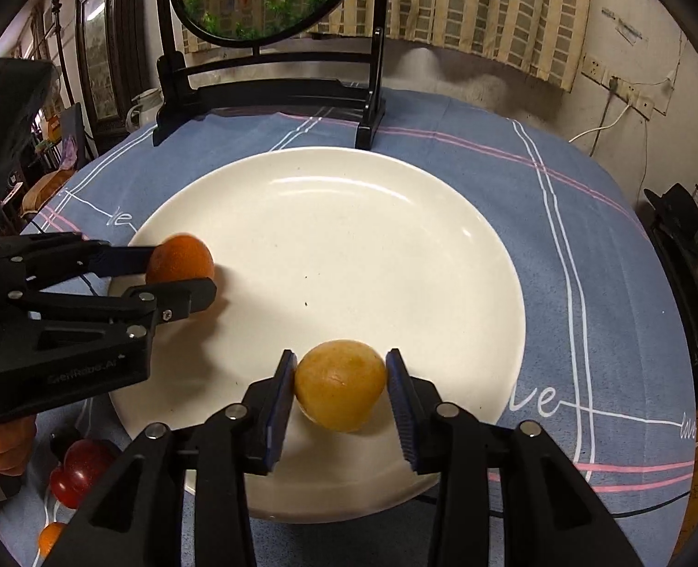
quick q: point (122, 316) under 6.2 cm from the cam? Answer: Nope.
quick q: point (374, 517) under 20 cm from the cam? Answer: Yep.
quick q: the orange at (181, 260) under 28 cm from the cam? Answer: Yep.
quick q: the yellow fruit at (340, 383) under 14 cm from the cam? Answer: Yep.
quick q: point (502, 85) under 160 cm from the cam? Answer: Yep.
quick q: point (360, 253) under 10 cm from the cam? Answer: Nope.
